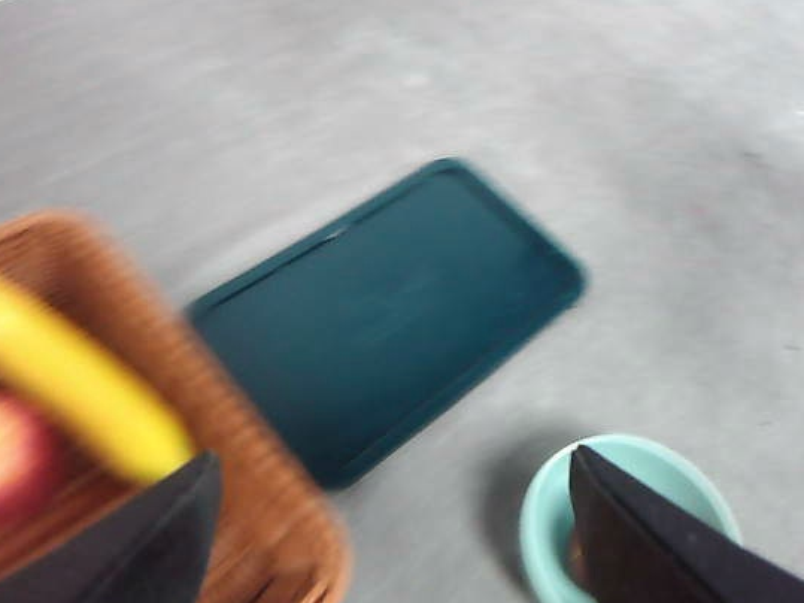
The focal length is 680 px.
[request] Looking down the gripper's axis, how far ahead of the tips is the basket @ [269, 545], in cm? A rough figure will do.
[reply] 20
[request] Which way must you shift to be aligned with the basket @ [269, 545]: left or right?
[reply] left
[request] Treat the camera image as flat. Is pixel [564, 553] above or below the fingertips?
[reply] below
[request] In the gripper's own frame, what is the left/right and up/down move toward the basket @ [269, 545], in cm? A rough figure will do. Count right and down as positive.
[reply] (-7, 18)
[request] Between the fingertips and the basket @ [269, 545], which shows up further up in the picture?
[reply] the fingertips
